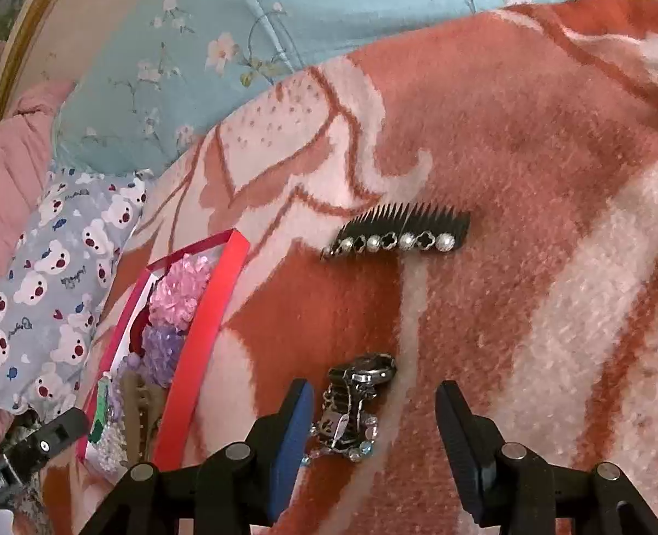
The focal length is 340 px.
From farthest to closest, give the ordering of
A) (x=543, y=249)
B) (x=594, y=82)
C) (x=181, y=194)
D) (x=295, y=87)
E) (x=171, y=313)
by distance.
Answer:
(x=181, y=194) > (x=295, y=87) > (x=171, y=313) > (x=594, y=82) > (x=543, y=249)

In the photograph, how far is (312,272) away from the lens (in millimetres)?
289

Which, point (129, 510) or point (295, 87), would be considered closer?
point (129, 510)

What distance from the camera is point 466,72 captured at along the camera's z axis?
313mm

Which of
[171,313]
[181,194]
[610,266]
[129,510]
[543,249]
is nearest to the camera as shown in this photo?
[129,510]

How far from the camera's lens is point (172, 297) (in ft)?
1.043

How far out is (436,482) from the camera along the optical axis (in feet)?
0.398

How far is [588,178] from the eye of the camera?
166 millimetres

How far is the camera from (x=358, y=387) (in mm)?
181

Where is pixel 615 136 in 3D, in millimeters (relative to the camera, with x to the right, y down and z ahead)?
(199, -103, 163)

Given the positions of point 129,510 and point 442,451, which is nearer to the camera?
point 129,510

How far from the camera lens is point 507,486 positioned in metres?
0.059

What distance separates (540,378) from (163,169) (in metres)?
0.719

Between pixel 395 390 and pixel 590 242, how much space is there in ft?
0.460

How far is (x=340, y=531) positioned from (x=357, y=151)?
1.146 ft

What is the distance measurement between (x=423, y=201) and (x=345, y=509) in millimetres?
226

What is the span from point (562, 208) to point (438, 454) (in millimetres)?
161

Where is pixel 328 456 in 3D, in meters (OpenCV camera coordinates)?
(-0.003, 0.113, 0.181)

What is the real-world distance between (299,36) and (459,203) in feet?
1.223

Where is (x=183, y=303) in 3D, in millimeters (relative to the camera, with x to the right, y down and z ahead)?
(-145, 32, 310)

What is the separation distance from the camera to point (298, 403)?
0.334ft

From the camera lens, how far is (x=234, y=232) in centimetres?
33.6

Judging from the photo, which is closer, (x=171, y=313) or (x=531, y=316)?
(x=531, y=316)
